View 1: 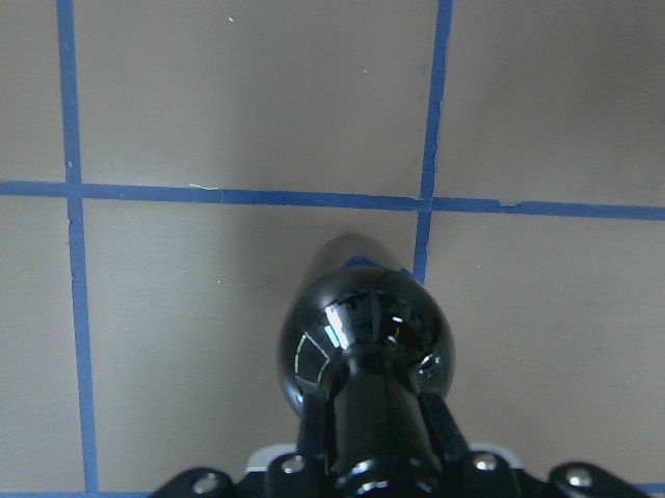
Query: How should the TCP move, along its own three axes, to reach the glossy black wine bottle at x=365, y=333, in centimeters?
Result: left by 0.1 cm; up by 2.5 cm; forward by 2.1 cm
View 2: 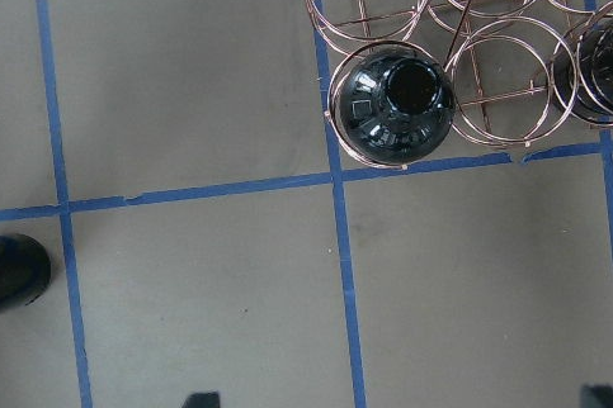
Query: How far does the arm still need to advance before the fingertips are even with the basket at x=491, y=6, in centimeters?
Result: 37.1 cm
